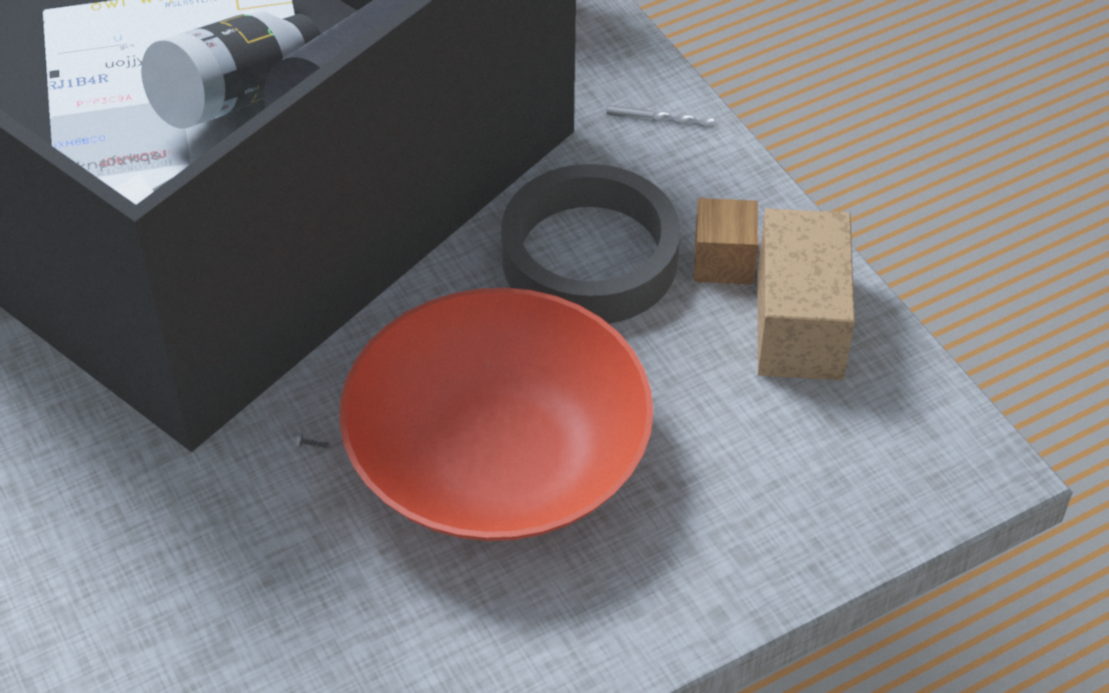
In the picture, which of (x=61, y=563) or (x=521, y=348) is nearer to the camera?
(x=61, y=563)

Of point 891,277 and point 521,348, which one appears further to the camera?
point 891,277

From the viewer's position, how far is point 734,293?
1.03 m

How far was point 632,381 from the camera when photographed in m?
0.95

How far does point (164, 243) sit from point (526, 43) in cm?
25.2

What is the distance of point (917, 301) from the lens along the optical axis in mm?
1862

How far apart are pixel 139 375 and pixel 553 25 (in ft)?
0.94

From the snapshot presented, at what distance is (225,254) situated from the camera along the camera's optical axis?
0.90 meters

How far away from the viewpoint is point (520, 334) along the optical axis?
3.244 feet

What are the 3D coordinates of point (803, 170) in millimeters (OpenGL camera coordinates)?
(256, 181, -1974)

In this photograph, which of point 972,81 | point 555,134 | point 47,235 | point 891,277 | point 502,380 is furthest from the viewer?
point 972,81

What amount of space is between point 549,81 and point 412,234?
11.7 cm

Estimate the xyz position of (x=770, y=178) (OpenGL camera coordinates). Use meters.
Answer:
(0.122, 0.095, -1.086)

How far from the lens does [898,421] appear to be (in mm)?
978

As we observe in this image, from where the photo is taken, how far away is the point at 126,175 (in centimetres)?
105.1

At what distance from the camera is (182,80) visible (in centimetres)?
102.1

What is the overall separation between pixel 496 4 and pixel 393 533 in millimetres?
271
